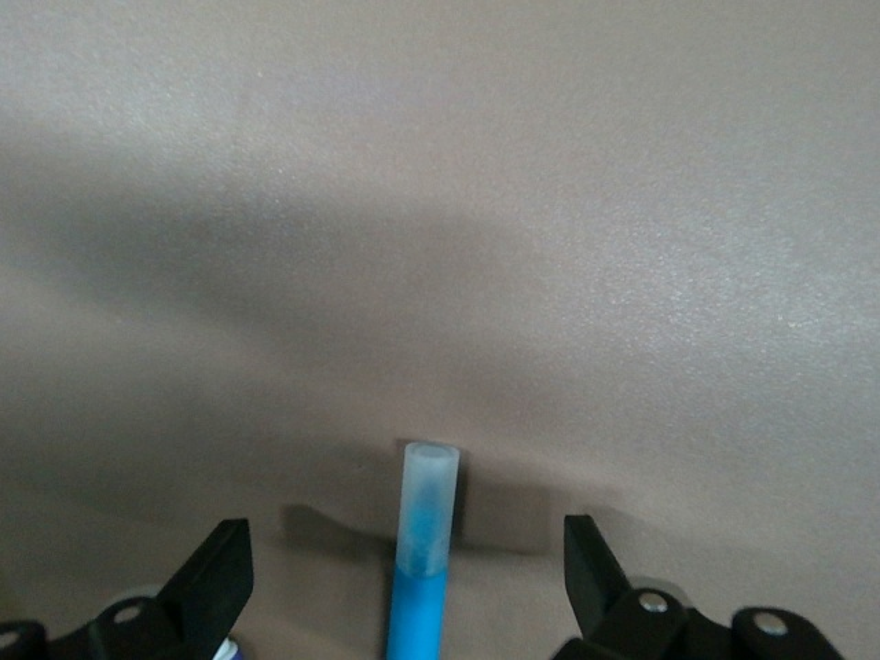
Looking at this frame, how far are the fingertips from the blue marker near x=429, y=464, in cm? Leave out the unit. 2.8
